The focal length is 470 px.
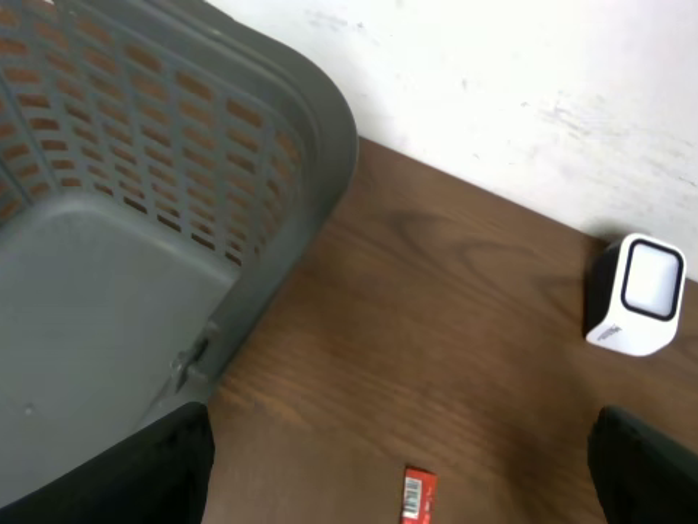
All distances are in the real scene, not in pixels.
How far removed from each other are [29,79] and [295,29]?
0.254m

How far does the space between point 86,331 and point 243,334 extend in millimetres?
306

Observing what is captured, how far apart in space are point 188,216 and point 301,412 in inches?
8.50

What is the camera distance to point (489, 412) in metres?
0.483

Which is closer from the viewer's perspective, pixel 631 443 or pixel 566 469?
pixel 631 443

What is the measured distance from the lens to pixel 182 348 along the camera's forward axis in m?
0.465

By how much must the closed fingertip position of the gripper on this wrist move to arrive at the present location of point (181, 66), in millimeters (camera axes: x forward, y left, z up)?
(207, 112, 154)

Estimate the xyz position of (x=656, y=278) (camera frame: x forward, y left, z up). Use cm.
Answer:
(50.1, -34.9, -1.9)

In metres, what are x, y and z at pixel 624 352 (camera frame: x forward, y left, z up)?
(0.535, -0.332, -0.110)

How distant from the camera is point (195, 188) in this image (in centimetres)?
42.1

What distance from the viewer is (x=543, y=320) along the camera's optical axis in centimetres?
54.1

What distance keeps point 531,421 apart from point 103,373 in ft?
1.381

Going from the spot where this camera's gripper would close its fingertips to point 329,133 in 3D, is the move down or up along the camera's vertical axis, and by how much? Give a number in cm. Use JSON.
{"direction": "up", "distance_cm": 10.7}

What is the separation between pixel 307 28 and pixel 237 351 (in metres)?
0.411

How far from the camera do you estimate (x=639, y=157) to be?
0.487 m

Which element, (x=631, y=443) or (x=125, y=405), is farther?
(x=125, y=405)

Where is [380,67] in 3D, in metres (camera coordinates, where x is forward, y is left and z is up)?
(0.520, -0.036, 0.214)

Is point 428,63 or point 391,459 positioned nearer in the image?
point 391,459

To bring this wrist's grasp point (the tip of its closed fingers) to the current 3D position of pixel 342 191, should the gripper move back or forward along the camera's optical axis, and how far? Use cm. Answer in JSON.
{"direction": "forward", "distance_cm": 17.1}

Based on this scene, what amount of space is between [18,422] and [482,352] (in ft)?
1.417

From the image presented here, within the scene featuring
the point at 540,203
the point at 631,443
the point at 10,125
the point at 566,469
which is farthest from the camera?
the point at 540,203

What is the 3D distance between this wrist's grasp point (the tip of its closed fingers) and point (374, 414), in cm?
38.7

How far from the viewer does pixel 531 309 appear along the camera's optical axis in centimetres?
54.6

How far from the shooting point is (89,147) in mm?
449

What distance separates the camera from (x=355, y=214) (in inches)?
22.03

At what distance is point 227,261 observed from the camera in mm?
495

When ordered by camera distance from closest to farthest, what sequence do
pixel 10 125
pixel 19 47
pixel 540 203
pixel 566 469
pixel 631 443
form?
pixel 631 443 → pixel 19 47 → pixel 10 125 → pixel 566 469 → pixel 540 203
